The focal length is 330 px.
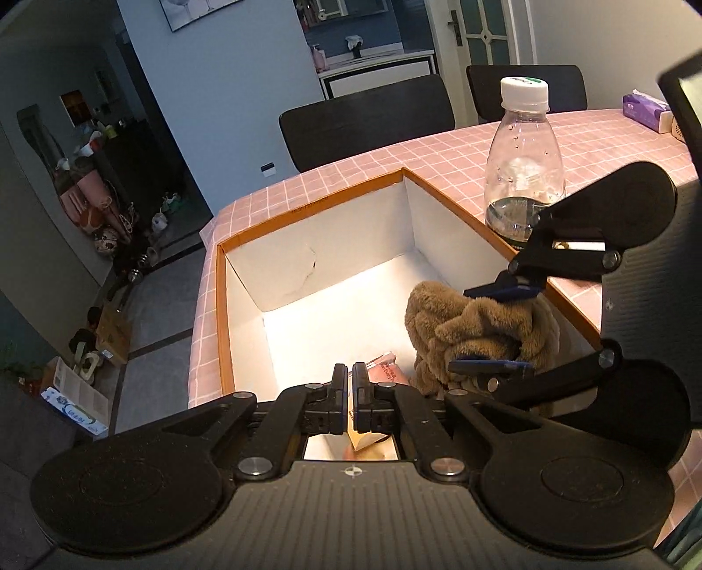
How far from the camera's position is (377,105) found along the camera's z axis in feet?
2.23

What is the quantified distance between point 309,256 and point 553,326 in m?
0.26

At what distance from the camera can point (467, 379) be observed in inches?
6.25

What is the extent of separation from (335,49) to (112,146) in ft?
6.74

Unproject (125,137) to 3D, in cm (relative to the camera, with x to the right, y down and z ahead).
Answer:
(-219.3, -147.9, 228.2)

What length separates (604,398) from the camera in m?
0.08

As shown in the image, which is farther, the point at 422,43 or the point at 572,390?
the point at 422,43

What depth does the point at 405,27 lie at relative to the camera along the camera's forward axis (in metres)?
1.79

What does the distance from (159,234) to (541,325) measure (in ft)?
10.11

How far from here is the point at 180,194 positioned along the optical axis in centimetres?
299.1

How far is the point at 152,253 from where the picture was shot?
223.4 centimetres

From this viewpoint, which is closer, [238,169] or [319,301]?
[319,301]

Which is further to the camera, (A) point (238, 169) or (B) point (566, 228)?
(A) point (238, 169)

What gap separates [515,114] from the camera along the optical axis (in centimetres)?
16.2

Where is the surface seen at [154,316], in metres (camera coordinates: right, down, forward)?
(-1.234, 0.143, 1.734)

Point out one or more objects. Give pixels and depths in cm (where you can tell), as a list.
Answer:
- open box (309, 210): 32.5 cm
- tissue pack (645, 114)
- cloth (474, 325): 15.6 cm
- clear plastic bottle (524, 162)
- packet (382, 373): 25.9 cm

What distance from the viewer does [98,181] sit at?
1.96m

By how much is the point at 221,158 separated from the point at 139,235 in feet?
4.00
